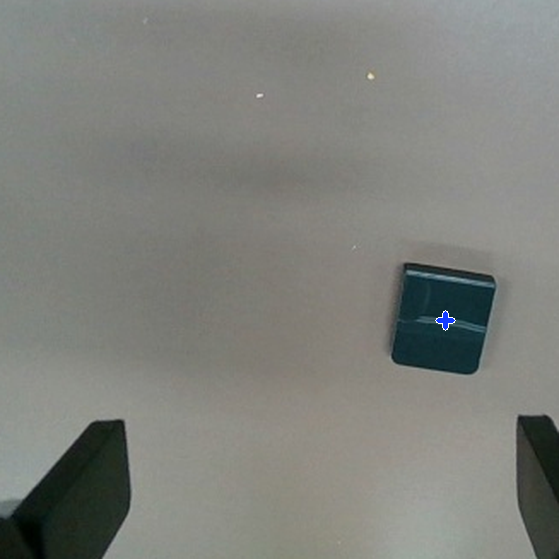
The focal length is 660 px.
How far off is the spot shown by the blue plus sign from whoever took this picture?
52.2cm
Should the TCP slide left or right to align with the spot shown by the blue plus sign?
right
